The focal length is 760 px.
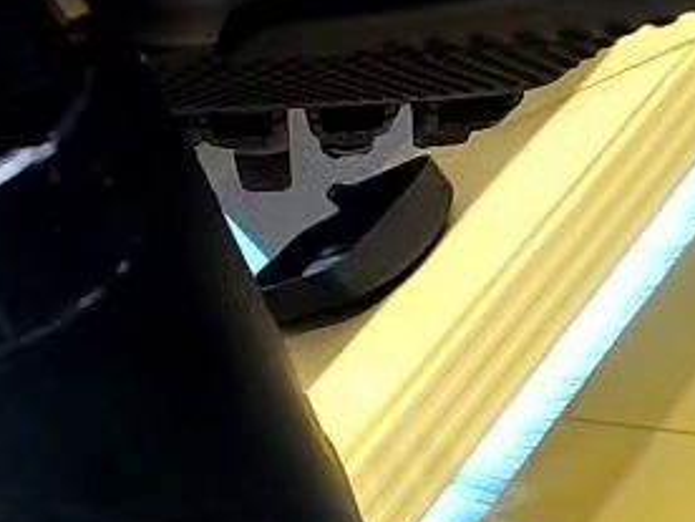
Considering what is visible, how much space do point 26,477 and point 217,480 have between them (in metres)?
0.015

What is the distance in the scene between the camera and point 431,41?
0.204 feet

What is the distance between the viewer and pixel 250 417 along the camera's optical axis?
6.2 centimetres

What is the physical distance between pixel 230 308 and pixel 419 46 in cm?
2.6

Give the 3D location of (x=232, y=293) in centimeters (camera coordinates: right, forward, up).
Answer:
(-1.0, 6.3, -0.3)

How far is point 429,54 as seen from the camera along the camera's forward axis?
6.5cm

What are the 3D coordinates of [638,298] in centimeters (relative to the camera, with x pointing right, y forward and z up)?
(32.2, 90.1, -4.2)

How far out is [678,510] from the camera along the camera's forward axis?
0.624 metres

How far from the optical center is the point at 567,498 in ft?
2.379

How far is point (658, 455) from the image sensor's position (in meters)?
0.688

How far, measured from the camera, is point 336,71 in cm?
6.6

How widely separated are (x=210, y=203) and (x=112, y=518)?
2.7 cm

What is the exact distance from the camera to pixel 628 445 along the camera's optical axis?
72.5cm

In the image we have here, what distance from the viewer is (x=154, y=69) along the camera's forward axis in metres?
0.061

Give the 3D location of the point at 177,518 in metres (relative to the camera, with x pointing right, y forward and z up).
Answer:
(-0.014, 0.059, -0.021)
